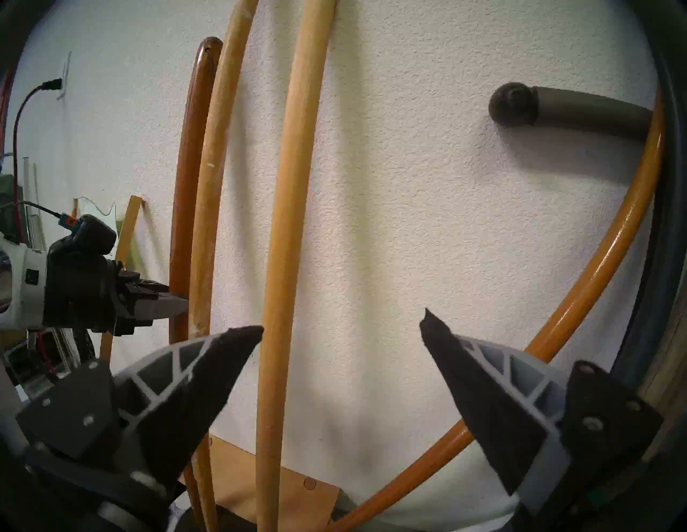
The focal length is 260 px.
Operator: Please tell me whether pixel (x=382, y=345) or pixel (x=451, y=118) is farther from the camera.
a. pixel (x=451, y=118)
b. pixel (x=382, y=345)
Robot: b
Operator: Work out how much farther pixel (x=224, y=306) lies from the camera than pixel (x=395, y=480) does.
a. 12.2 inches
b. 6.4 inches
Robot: b
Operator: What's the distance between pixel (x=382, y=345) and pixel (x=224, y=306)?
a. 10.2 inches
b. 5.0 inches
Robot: a
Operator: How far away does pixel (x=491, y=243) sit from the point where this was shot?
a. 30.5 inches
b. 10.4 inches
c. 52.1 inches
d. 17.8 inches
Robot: b
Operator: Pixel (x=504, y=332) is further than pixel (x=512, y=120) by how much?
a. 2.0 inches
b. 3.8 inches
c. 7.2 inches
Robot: b
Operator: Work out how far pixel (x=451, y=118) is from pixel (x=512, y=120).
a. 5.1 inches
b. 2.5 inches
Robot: b
